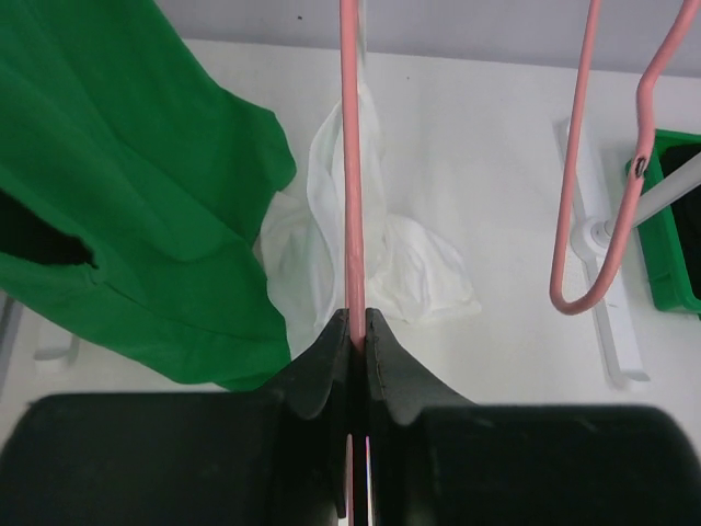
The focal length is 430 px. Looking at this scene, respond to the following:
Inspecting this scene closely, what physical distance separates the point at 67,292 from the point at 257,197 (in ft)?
0.903

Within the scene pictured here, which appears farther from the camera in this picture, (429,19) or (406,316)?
(429,19)

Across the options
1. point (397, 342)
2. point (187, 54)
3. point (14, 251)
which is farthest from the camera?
point (187, 54)

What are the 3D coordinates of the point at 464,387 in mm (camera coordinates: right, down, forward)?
(119, 135, 466)

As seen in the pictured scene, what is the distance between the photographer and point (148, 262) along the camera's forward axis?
1.182ft

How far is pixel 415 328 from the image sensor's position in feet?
1.588

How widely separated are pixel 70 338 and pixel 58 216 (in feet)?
0.800

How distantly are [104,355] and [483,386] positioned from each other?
1.318 feet

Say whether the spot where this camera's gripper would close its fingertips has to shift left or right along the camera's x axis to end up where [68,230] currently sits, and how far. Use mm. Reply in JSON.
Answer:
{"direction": "left", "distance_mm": 154}

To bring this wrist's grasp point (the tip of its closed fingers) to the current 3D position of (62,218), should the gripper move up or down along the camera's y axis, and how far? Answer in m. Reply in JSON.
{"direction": "up", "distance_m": 0.044}

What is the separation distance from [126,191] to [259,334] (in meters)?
0.194

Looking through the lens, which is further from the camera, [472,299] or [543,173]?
[543,173]

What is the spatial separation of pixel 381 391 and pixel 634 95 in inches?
30.51

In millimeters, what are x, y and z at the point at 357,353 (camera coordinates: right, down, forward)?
(0, 21, 101)

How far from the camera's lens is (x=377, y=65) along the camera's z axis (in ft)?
2.044

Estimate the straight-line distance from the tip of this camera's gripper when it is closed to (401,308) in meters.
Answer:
0.347

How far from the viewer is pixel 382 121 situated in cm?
58.5

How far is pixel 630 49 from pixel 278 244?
2.026 ft

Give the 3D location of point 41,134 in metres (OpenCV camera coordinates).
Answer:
(-0.182, -0.075, 0.245)

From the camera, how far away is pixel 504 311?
1.651 feet

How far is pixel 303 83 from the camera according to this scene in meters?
0.594

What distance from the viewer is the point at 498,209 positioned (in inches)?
21.87

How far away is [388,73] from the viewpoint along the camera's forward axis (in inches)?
24.39

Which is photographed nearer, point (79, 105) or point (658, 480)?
point (658, 480)

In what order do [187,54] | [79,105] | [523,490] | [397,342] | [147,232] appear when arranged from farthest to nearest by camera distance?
[187,54]
[147,232]
[79,105]
[397,342]
[523,490]

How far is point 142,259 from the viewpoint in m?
0.352

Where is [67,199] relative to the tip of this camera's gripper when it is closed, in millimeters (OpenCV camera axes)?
(-181, -59, 114)
